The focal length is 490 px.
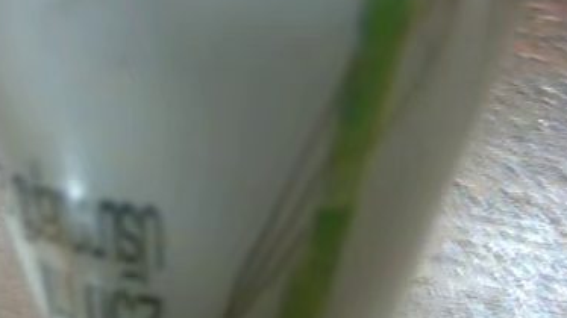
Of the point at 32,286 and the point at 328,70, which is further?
the point at 32,286

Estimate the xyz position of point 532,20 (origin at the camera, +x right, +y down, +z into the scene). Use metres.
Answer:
(0.034, -0.019, 0.072)

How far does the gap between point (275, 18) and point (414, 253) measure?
0.049 m

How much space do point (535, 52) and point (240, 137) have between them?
0.043 meters

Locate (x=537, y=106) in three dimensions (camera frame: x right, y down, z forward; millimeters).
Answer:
(37, -8, 78)

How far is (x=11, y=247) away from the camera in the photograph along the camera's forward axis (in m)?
0.102

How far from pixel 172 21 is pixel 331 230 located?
0.136 ft

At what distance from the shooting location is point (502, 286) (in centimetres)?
9.4

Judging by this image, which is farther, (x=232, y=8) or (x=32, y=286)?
(x=32, y=286)

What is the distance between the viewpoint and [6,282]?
0.108 m

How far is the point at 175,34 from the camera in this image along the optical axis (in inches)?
2.62

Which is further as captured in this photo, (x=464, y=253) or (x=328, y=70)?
(x=464, y=253)

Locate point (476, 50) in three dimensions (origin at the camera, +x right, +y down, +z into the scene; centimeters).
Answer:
(2.6, -1.5, 7.0)

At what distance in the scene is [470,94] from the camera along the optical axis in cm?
7.3

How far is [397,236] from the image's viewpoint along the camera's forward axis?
3.40 inches

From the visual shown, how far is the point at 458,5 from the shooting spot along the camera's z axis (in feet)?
0.221

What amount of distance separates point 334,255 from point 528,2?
0.154 ft

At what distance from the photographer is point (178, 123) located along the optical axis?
0.071 metres

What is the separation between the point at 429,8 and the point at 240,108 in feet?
0.093

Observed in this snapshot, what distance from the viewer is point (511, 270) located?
92mm

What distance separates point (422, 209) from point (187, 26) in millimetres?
48
